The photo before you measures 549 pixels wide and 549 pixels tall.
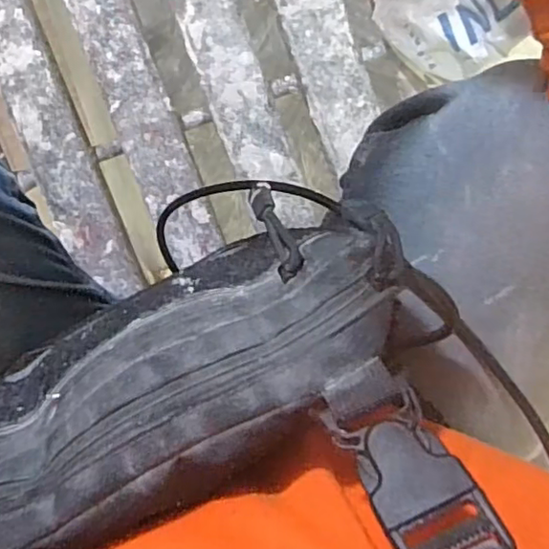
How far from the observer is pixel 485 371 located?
34.6 cm

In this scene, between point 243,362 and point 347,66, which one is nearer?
point 243,362

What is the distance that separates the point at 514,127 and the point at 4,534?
278 millimetres

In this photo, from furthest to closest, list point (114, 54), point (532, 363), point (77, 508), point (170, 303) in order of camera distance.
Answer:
point (114, 54) → point (532, 363) → point (170, 303) → point (77, 508)

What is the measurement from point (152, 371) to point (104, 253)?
438 mm

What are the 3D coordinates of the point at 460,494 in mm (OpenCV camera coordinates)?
(56, 66, 213)

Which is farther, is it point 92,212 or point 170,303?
point 92,212

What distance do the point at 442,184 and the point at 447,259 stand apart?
38 millimetres

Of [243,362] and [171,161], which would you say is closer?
[243,362]

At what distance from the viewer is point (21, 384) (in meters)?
0.288

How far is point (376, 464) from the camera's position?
22.4cm

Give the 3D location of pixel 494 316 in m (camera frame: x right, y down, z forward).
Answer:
(0.106, 0.018, 0.328)

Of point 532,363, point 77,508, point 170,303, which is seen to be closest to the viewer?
point 77,508

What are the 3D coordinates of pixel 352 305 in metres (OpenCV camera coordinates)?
(0.030, 0.011, 0.255)

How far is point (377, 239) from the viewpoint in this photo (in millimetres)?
265

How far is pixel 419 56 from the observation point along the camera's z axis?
0.595 m

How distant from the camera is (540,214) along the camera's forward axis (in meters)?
0.298

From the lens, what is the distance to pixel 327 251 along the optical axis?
26.7 centimetres

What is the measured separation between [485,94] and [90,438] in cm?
24.2

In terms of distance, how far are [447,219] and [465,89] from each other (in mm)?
67

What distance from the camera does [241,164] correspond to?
0.653 meters

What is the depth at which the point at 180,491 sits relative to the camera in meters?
0.259

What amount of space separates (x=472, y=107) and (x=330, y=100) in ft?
1.168
